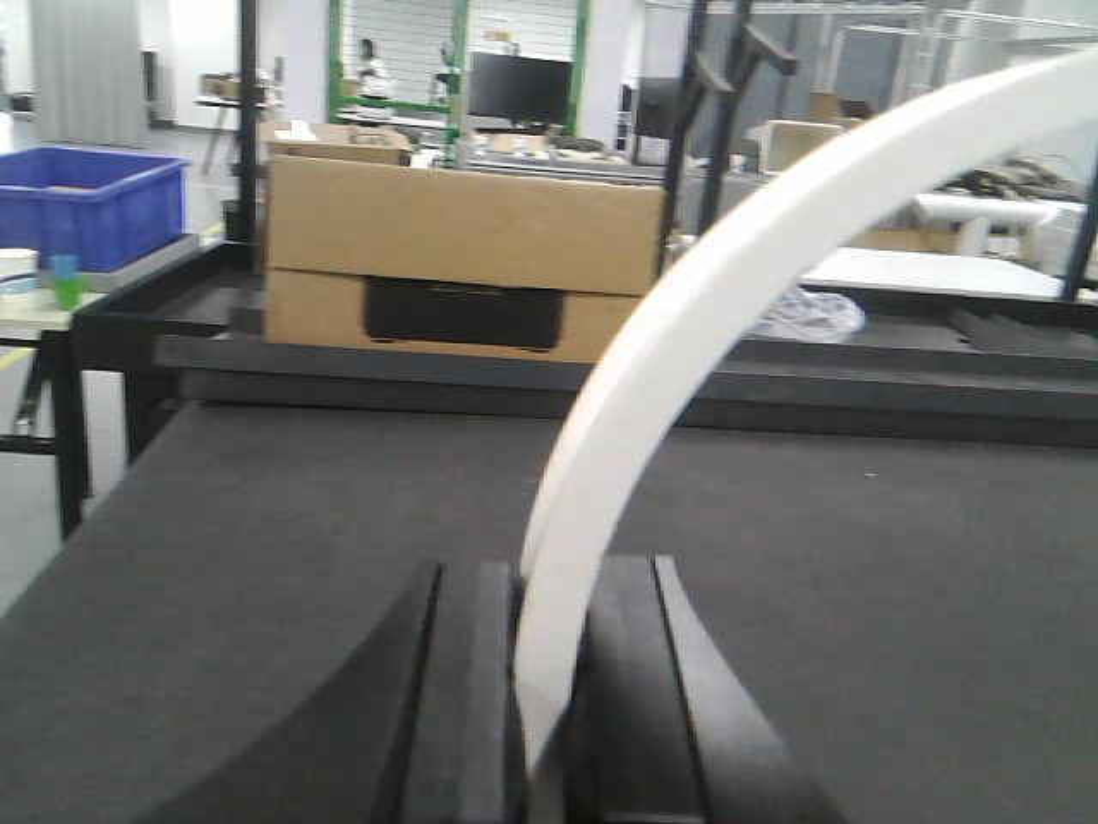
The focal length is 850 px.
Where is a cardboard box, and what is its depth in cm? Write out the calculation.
Position in the image: (345, 218)
Opposite edges: (269, 216), (658, 234)
Apparent size = sqrt((658 - 269)^2 + (234 - 216)^2) = 389 px
Physical size ≈ 45.0 cm
Distance from the camera = focal length * physical size / apparent size = 850 * 45.0 / 389 = 98.3 cm
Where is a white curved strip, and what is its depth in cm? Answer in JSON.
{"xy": [711, 299], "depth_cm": 9.0}
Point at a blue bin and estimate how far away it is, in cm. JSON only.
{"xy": [100, 206], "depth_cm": 151.5}
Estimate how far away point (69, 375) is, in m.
1.41
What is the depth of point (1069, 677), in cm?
65.5
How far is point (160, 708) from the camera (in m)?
0.55
